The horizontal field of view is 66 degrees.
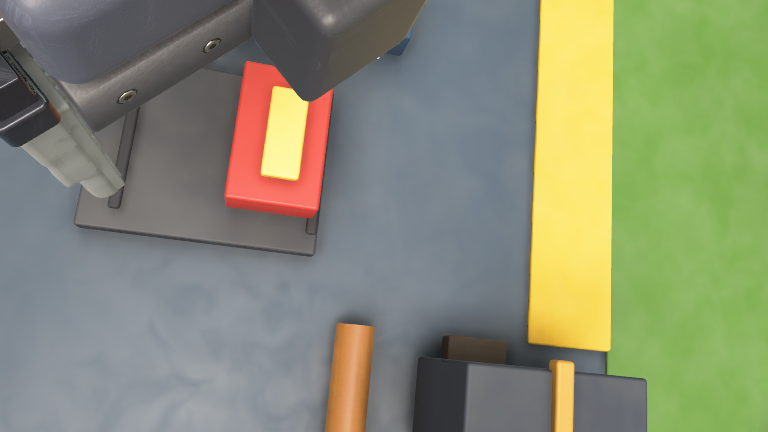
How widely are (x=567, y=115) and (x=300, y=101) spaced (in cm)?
20.7

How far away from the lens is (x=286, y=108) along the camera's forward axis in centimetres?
34.8

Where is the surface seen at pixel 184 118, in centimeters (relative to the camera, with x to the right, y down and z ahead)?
(-12.3, -6.0, 36.7)

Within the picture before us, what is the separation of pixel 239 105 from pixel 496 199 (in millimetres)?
186

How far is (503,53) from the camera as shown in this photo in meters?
0.44

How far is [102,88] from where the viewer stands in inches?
4.43

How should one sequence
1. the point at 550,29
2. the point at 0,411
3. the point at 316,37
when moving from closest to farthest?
the point at 316,37 → the point at 0,411 → the point at 550,29

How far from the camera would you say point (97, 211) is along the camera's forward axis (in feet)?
1.13

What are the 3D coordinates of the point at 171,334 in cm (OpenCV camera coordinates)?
(-12.6, 7.0, 35.2)

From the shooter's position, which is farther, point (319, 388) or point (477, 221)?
point (477, 221)

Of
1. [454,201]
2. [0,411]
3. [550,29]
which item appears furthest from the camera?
[550,29]

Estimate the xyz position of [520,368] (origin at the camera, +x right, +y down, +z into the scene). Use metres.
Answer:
(0.067, 0.075, 0.294)

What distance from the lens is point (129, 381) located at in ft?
1.12

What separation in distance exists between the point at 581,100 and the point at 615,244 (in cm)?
11.0

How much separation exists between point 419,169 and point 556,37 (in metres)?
0.15

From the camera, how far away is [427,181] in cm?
40.9

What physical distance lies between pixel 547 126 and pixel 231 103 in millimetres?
224

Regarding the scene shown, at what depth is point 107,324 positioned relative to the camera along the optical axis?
1.132ft

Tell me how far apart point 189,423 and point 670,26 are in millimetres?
460

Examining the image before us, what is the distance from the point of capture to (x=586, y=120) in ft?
1.46

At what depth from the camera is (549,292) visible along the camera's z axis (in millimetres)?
410
